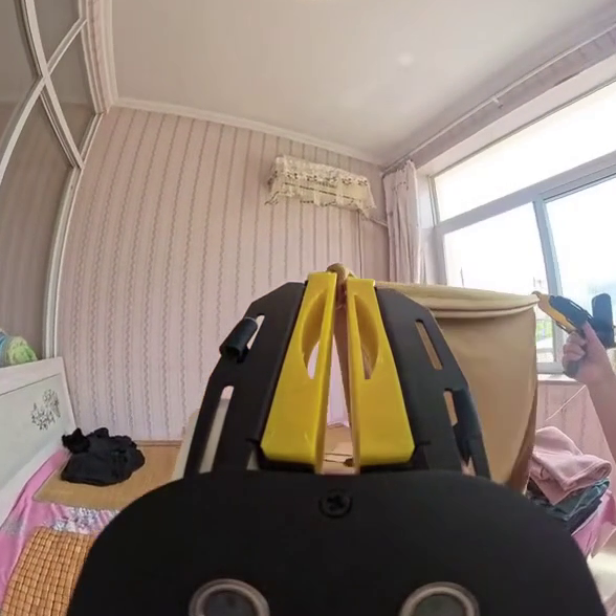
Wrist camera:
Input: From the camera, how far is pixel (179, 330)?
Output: 2200 millimetres, roughly.
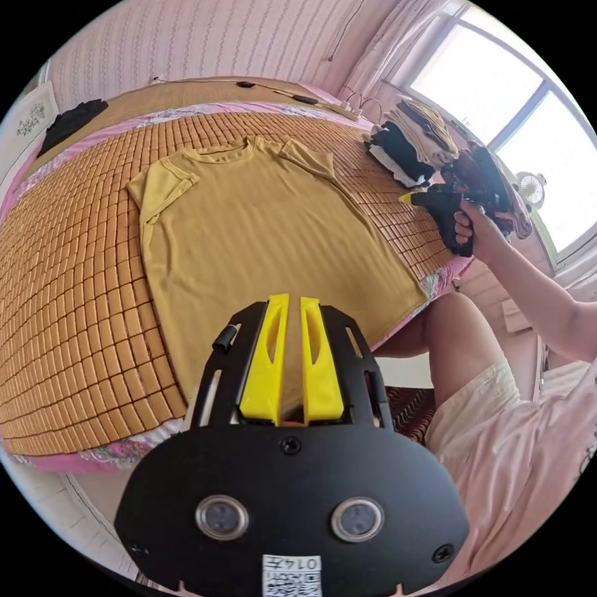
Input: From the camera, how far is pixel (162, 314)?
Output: 237 millimetres, roughly.
